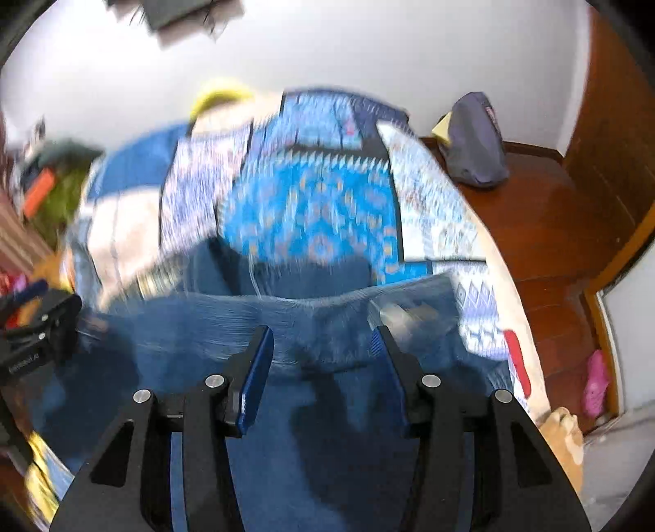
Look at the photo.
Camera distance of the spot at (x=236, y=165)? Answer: about 37.3 cm
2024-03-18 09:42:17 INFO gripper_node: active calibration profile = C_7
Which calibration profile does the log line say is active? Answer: The active calibration profile is C_7.
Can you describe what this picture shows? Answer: Two black robot grippers are holding up a piece of blue denim clothing over a bed with a patchwork cover, in a room with a reddish-brown floor.
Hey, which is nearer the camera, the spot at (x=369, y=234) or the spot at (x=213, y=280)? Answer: the spot at (x=213, y=280)
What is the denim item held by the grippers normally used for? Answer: Wearing as clothing
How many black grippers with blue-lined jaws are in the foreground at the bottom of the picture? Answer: Two
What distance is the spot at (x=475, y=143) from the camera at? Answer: about 86.8 cm
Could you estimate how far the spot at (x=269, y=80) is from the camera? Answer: about 88.6 cm
